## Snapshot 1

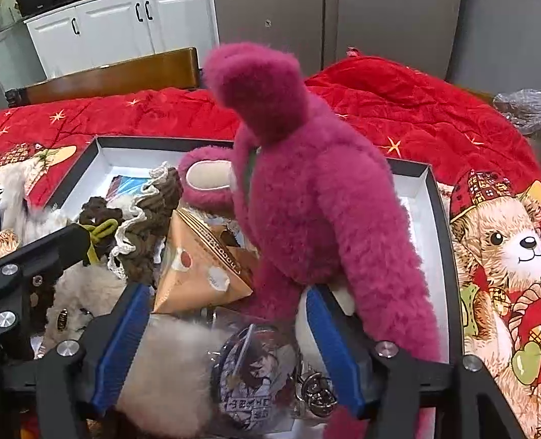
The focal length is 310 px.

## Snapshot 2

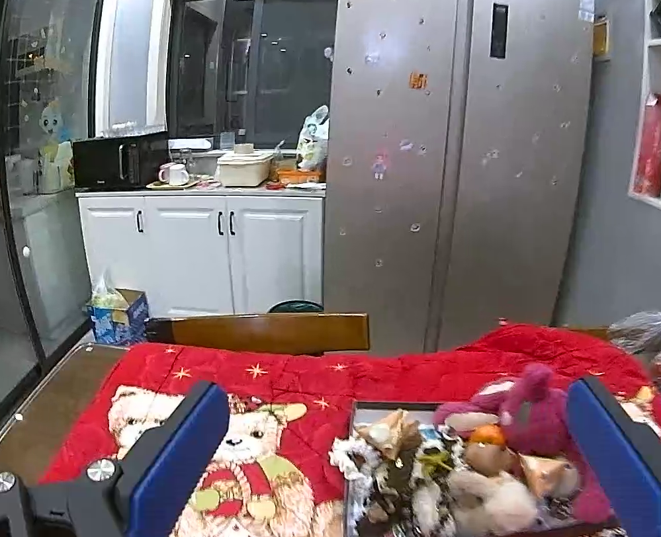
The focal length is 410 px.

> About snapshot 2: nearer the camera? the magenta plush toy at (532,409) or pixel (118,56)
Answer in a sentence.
It looks like the magenta plush toy at (532,409) is nearer.
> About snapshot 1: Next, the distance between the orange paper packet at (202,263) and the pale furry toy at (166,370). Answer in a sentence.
That's roughly 2.2 inches.
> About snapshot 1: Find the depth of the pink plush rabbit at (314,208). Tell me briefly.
Roughly 4.5 inches.
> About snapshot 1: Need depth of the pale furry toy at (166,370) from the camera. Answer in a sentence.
I'd say 4.3 inches.
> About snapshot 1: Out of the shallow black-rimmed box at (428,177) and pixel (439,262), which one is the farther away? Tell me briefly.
The shallow black-rimmed box at (428,177), by depth.
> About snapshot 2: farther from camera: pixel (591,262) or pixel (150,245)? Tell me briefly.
Looks like pixel (150,245).
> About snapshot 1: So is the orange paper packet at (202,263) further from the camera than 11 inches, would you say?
no
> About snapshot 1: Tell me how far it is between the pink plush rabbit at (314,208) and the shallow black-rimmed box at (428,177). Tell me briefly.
Around 6.7 inches.
